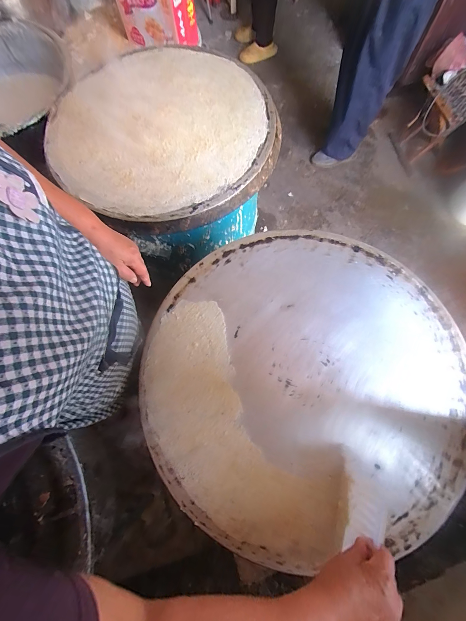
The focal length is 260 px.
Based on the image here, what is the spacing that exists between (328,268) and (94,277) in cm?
45.6

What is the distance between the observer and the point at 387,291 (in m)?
0.548

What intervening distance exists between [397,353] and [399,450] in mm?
174

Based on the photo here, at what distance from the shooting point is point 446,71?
137.7 centimetres

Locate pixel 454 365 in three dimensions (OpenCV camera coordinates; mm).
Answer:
(425, 107, 500)

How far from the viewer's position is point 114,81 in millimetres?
788

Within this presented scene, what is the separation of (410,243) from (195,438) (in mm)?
1514

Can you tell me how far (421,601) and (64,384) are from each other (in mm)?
796

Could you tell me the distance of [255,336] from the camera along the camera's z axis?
1.702ft

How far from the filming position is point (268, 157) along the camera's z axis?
721mm

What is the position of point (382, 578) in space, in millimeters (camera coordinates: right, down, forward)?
(165, 297, 277)

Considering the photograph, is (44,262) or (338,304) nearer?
(44,262)

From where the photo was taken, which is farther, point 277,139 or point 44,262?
point 277,139

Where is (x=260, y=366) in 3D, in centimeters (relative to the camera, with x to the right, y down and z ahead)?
(5.2, 10.9, 49.8)

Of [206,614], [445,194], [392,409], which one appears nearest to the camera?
[206,614]

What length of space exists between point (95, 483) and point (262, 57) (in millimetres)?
2660

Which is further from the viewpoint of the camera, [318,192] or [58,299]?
[318,192]

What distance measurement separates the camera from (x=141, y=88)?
78.0cm

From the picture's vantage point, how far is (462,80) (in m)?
1.334

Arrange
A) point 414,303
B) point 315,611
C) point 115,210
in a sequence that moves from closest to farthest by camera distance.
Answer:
point 315,611
point 414,303
point 115,210

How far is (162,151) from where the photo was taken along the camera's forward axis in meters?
0.721

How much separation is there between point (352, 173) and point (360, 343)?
1444mm

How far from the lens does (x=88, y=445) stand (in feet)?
2.205
